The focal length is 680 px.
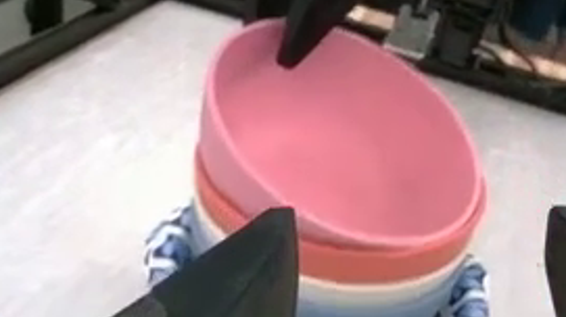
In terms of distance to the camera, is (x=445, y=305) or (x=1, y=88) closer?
(x=445, y=305)

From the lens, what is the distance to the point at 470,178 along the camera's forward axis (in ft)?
1.108

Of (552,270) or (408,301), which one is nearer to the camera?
(552,270)

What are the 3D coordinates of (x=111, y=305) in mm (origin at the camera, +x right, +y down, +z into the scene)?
(-95, 82, 400)

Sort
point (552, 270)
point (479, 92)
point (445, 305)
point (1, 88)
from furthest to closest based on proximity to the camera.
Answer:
point (479, 92) > point (1, 88) > point (445, 305) > point (552, 270)

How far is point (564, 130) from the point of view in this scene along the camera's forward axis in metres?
0.724

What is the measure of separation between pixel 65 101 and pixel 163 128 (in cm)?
8.7

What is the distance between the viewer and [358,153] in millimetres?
385

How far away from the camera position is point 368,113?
1.259 feet

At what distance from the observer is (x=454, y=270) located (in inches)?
12.85

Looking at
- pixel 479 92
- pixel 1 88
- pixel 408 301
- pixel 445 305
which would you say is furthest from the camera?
pixel 479 92

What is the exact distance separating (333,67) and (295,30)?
0.035 m

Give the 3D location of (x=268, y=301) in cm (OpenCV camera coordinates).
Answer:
(-0.1, 1.8, 8.6)

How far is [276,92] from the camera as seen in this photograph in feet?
1.212

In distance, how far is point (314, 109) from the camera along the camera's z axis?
0.381m

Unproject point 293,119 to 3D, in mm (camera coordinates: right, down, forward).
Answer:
(7, -22, 376)

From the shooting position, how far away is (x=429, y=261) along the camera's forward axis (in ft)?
0.997

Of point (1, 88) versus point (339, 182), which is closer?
point (339, 182)

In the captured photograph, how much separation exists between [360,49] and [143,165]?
8.99 inches

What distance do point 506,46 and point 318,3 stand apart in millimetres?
473

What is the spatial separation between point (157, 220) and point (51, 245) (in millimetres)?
72

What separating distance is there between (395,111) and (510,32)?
42.8 centimetres

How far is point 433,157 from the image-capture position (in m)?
0.367
